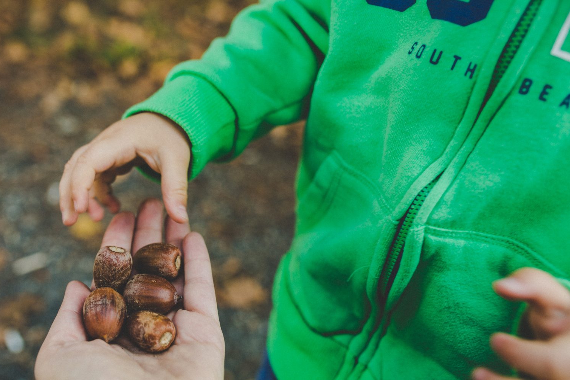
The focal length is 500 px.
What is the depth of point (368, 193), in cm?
23.2
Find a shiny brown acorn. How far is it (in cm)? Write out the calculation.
Location: (150, 294)
Edge pixels: (123, 290), (180, 298)
Size in pixels = √((180 - 123)² + (298 - 290)²) = 58 px
Actual size ≈ 3.0 cm
Distance from the camera = focal length · actual size / size in pixels = 500 · 3.0 / 58 = 25.9 cm
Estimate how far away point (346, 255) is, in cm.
23.8
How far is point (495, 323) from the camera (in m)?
0.203
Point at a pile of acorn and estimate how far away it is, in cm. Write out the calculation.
Location: (135, 296)
Edge pixels: (113, 339), (151, 244)
Size in pixels = √((151 - 113)² + (339 - 244)²) = 102 px
Actual size ≈ 5.4 cm
Distance from the camera = focal length · actual size / size in pixels = 500 · 5.4 / 102 = 26.5 cm
